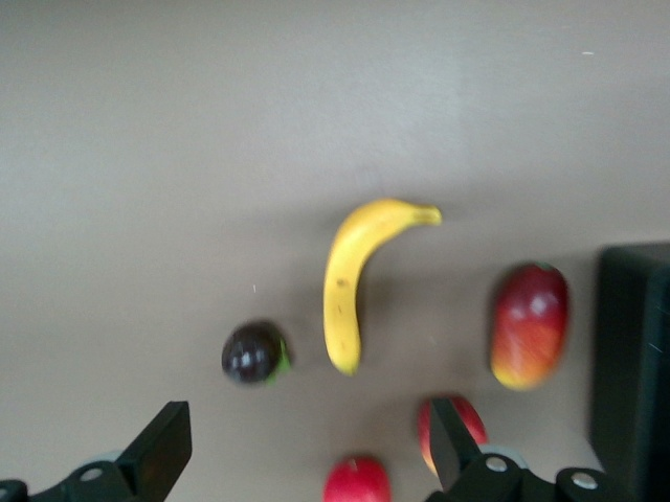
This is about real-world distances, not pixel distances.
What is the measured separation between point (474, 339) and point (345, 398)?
0.508ft

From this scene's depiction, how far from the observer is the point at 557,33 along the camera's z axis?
0.339m

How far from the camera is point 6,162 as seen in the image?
42.9 centimetres

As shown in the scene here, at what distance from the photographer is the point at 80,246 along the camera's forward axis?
0.444m

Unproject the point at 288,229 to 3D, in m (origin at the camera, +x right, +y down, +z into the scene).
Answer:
(-0.050, -0.026, 0.410)

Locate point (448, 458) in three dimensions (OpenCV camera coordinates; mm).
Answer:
(34, 62, 123)

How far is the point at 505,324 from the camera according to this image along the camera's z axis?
14.29 inches

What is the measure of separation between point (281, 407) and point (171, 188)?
0.269m

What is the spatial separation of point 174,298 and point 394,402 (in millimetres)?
267

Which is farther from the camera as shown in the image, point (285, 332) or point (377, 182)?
point (285, 332)

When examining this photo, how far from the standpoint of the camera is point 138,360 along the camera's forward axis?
471 mm

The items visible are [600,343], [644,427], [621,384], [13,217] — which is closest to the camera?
[644,427]

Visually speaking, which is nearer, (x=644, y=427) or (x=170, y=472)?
(x=170, y=472)

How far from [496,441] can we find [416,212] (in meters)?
0.274

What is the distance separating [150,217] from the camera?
1.395 feet

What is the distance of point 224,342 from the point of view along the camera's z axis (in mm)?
451

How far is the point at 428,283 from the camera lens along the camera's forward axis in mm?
407

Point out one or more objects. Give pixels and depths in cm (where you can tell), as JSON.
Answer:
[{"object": "apple", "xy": [424, 432]}, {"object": "green leaf", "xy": [284, 360], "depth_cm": 42.7}, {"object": "banana", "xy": [351, 276], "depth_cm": 38.1}]
